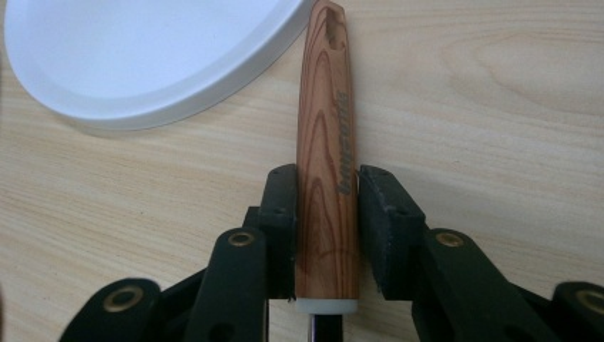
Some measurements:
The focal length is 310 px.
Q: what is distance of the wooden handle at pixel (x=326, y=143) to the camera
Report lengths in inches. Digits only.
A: 3.6
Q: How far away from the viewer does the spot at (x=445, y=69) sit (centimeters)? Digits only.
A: 12.3
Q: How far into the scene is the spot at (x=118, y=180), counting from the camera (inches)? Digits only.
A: 5.9
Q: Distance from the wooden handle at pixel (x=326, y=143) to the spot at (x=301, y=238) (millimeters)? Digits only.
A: 29
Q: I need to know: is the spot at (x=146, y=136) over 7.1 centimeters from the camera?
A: Yes
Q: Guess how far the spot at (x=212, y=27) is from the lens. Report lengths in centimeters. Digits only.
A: 14.7
